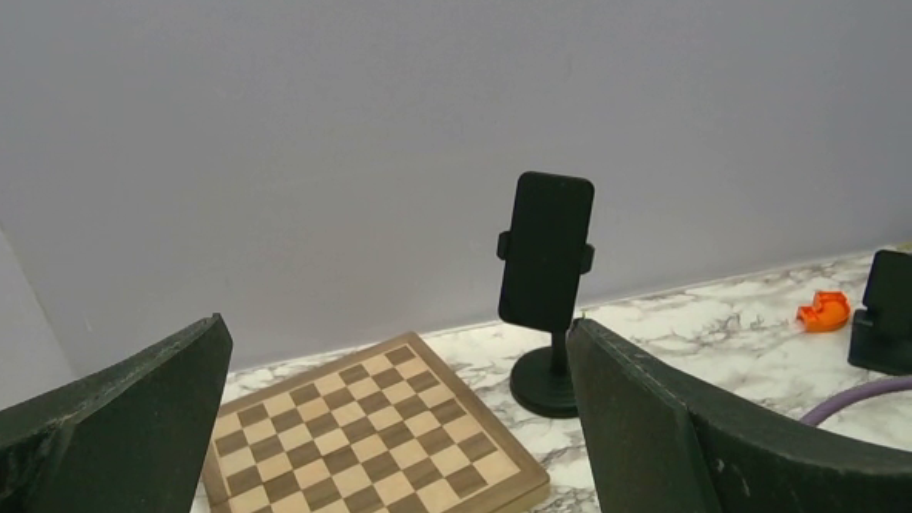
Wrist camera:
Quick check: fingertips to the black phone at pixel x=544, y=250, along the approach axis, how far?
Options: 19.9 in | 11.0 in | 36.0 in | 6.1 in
11.0 in
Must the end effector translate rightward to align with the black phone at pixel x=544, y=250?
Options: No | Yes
Yes
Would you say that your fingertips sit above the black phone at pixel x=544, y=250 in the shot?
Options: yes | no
no
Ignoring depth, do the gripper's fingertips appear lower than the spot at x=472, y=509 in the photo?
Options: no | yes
no
